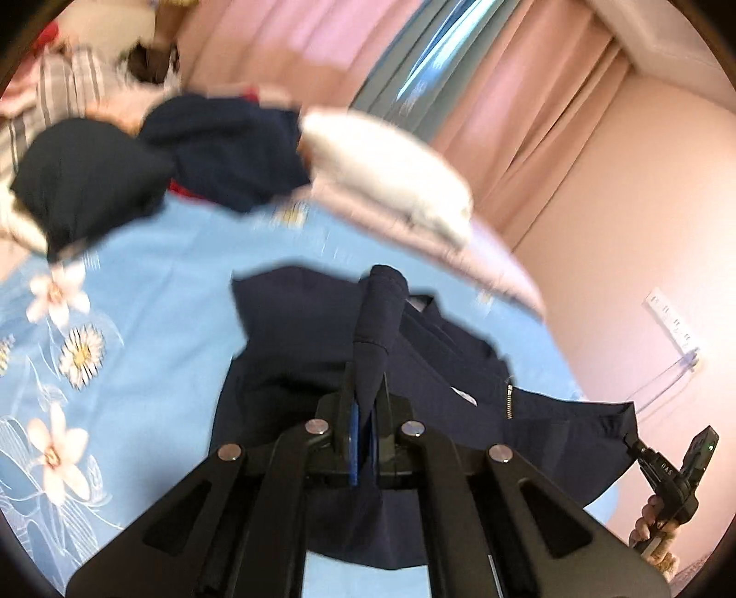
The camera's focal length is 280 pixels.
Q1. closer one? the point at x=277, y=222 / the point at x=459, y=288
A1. point at x=277, y=222

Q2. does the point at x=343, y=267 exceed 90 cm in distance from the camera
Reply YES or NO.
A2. NO

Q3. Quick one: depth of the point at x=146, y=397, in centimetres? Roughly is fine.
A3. 20

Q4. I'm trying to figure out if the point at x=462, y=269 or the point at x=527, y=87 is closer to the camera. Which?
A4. point at x=462, y=269

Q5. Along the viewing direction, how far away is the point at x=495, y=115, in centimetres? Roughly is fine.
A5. 110

